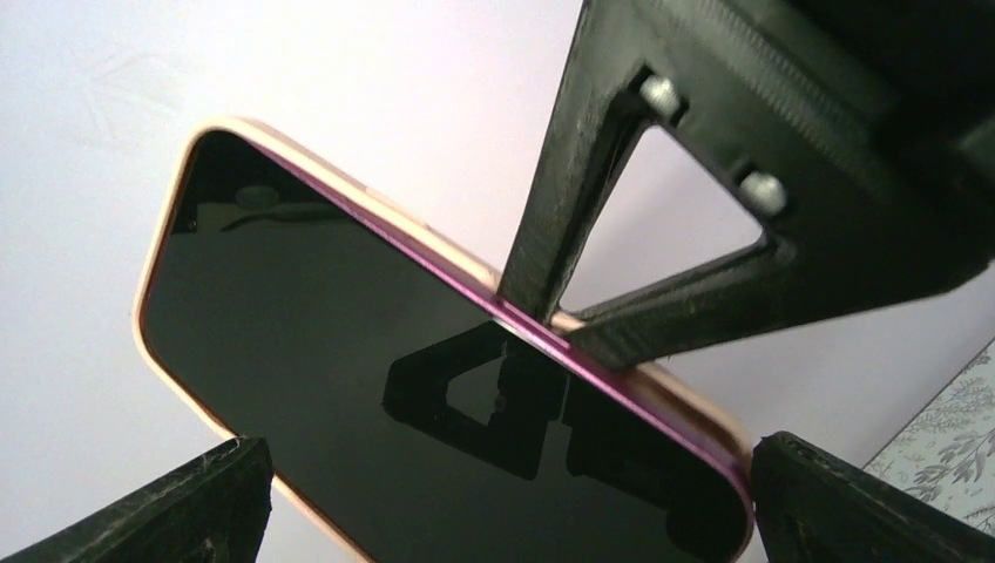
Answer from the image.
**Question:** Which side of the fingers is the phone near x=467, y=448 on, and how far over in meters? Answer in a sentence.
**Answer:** Laterally, the phone near x=467, y=448 lies away from the gripper tips by 0.009 metres to the left.

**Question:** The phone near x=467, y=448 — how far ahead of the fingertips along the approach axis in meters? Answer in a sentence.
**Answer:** Along the tool axis, the phone near x=467, y=448 sits beyond the tool tip by 0.011 metres.

